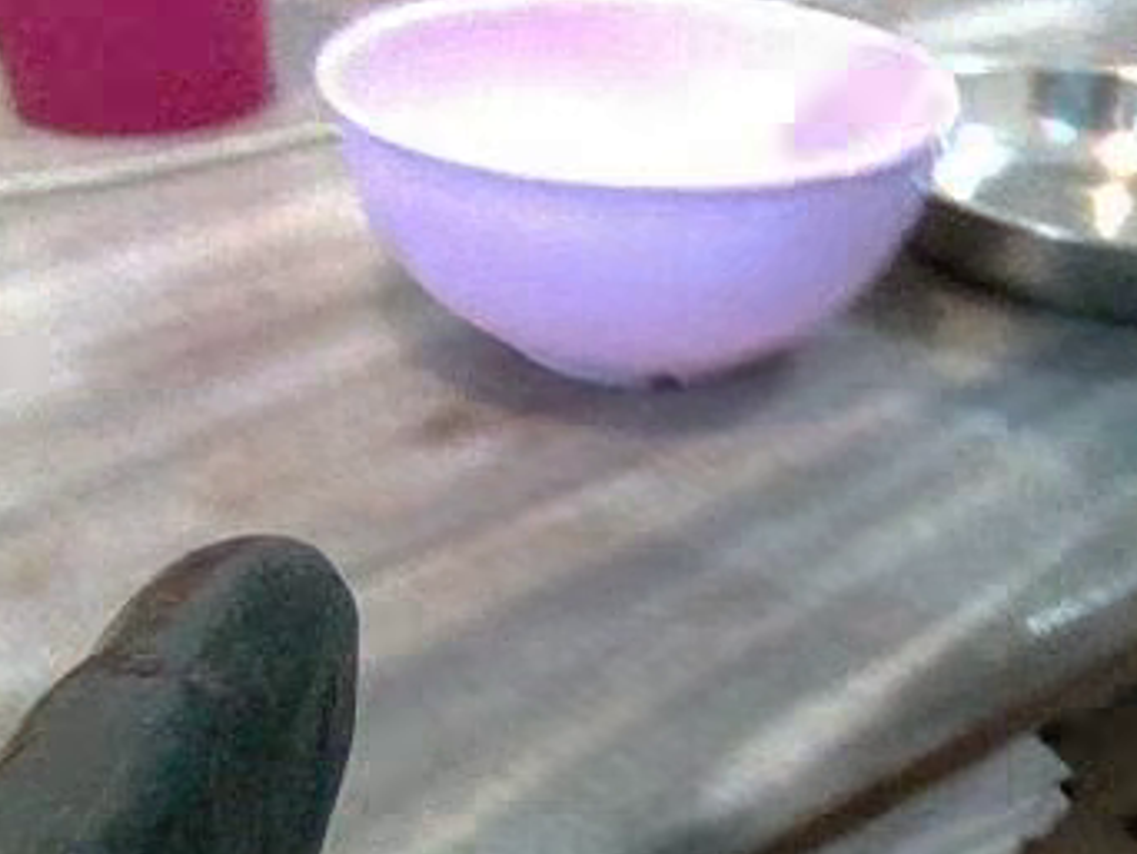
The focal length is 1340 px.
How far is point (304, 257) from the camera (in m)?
0.357
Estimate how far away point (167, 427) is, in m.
0.287
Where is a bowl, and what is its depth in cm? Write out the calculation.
Pixel: (603, 240)
Edge pixels: (357, 184), (922, 184)
Span in pixels = 922 - 357 = 565 px
True span: about 11.8 cm
Depth = focal length * true span / span in pixels = 1340 * 11.8 / 565 = 28.0 cm
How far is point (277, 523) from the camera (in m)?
0.261
